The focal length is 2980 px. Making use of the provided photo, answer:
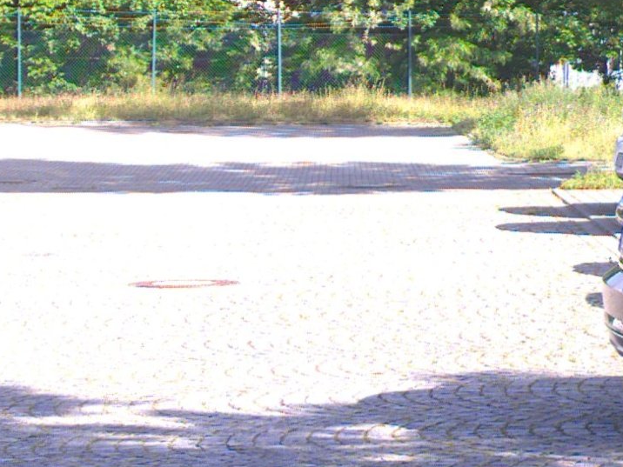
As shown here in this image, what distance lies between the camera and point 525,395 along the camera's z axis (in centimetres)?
1442

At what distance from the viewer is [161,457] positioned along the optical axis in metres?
12.7

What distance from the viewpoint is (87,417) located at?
46.3 ft

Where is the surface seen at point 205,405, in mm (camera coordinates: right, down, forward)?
(-508, 824, 14438)

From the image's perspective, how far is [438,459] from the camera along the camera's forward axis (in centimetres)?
1228

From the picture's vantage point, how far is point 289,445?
42.2 feet

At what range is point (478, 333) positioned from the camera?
17.6 m

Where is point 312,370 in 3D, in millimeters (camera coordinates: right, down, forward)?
(7, 728, 15999)

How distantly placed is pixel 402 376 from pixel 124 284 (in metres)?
6.59

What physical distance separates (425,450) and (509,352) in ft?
12.9

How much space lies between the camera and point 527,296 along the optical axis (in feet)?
66.0

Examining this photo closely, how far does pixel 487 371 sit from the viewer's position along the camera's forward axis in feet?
50.9

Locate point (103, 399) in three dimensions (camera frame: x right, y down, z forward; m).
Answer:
(-1.03, 0.82, 14.88)

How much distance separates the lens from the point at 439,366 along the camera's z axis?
15917mm
